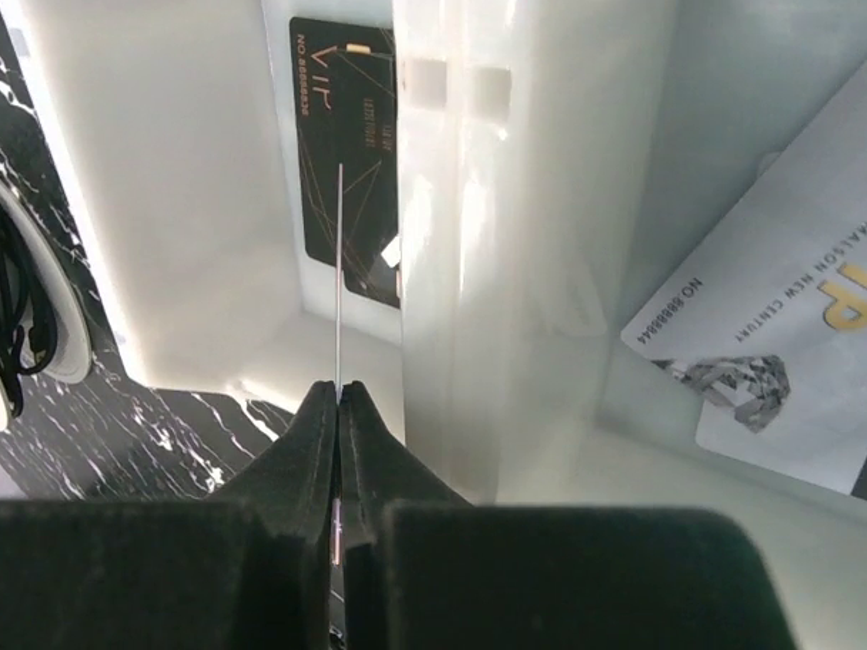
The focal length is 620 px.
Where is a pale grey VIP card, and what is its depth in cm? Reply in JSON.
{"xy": [792, 322], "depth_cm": 14.3}
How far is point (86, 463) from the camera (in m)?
0.595
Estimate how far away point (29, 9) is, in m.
0.139
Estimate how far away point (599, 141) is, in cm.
11.0
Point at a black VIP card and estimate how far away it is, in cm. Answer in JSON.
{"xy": [342, 54], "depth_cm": 18.1}
